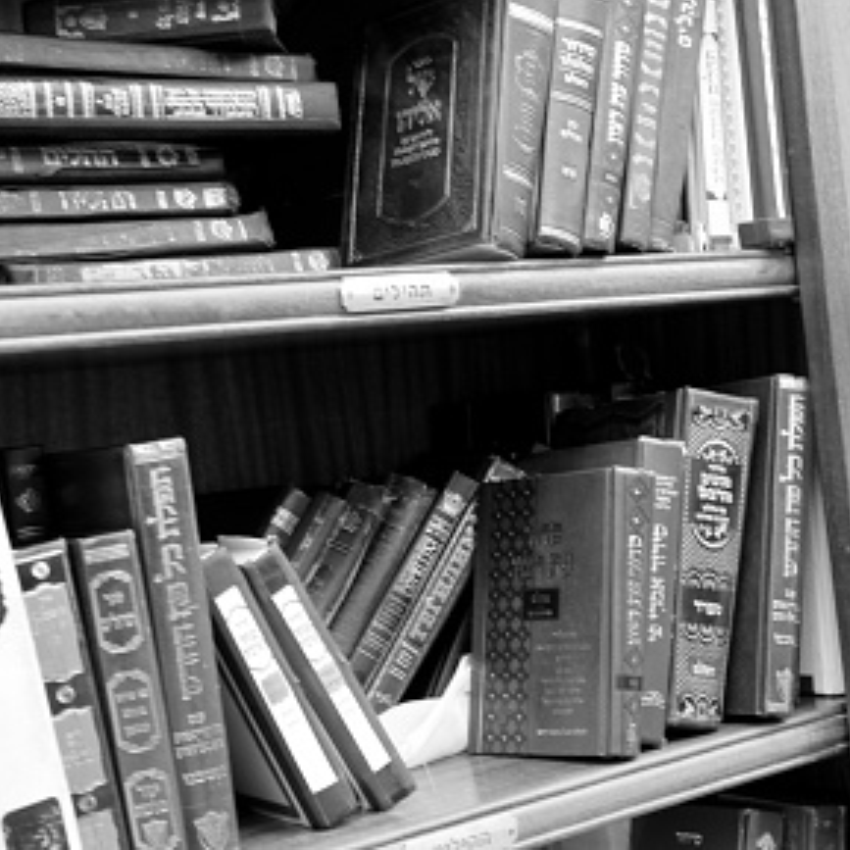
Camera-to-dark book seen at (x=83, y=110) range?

1.49 m, roughly.

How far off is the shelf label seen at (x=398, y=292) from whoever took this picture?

It's about 1.51 m away.

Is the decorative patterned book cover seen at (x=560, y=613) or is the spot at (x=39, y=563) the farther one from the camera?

I'd go with the decorative patterned book cover seen at (x=560, y=613).

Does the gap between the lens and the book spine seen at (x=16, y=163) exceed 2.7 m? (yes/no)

no

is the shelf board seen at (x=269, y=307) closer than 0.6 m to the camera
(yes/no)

no

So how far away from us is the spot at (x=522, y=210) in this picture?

The depth is 1.60 m.

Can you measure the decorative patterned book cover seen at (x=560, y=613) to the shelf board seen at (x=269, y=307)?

Around 0.28 m.

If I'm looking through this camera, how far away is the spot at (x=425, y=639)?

Depth: 1.68 m.

